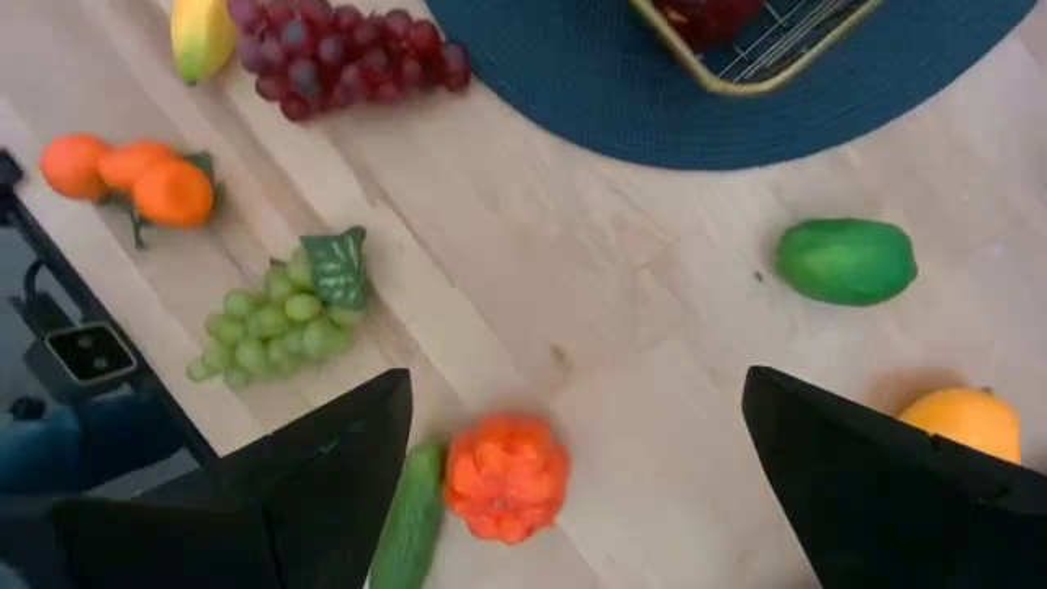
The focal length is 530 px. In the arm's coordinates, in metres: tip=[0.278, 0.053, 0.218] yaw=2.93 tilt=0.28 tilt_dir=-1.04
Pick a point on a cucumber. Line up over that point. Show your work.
Cucumber: pixel (404, 548)
Where the gripper would land: (614, 274)
Error right in the picture ≈ -0.128 m
Error up in the picture ≈ -0.180 m
Picture right, in the arm's axes = (cos(yaw), sin(yaw)) = (cos(2.93), sin(2.93)) = (-0.978, 0.210)
Picture up, in the arm's axes = (-sin(yaw), cos(yaw)) = (-0.210, -0.978)
Move = error right * picture right + error up * picture up = -0.128 * (-0.978, 0.210) + (-0.180) * (-0.210, -0.978) = (0.163, 0.149) m
Target = tip + move = (0.278, 0.053) + (0.163, 0.149) = (0.441, 0.202) m
Length of the move = sqrt(0.163^2 + 0.149^2) = 0.221 m
Lined up before the move (within 0.02 m)? 0.221 >= 0.02, so no
